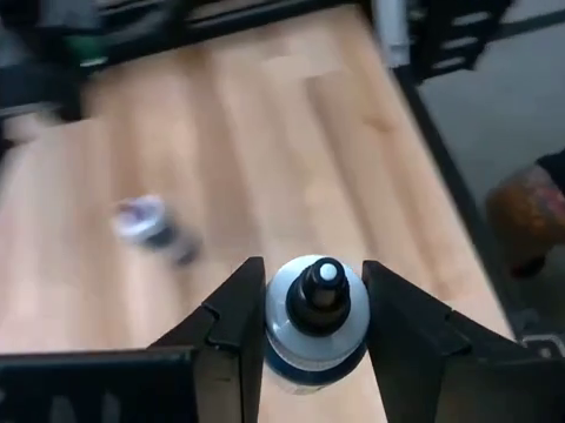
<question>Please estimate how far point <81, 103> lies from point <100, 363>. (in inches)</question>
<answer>11.1 inches</answer>
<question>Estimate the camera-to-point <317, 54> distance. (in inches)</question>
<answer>16.9 inches</answer>
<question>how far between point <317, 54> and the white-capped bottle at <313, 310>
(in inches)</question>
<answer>15.7 inches</answer>
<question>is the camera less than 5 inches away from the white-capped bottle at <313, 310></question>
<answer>Yes</answer>
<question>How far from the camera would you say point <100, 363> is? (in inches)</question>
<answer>1.4 inches</answer>
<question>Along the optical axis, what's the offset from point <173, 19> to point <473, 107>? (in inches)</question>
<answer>34.8 inches</answer>
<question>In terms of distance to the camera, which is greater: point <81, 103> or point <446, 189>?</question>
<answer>Point <446, 189></answer>
